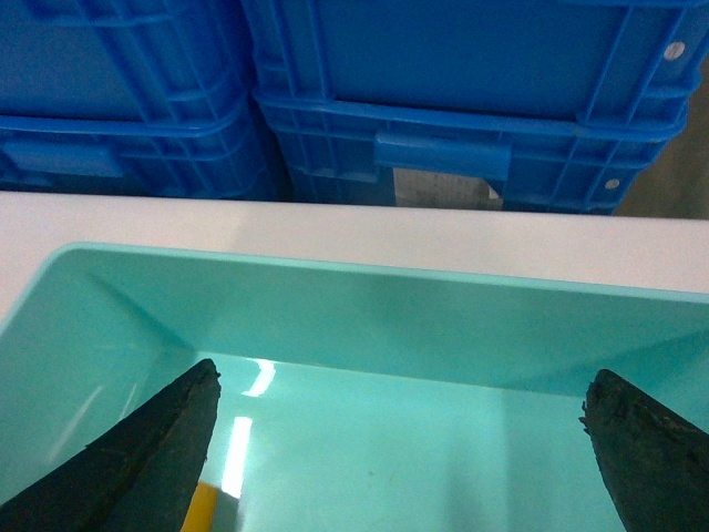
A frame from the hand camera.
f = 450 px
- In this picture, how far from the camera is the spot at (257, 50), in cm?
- 33.2 cm.
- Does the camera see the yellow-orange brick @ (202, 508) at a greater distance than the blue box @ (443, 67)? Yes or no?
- No.
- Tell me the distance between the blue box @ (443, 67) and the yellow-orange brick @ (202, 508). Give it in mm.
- 308 mm.
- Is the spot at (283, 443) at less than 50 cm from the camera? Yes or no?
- Yes.
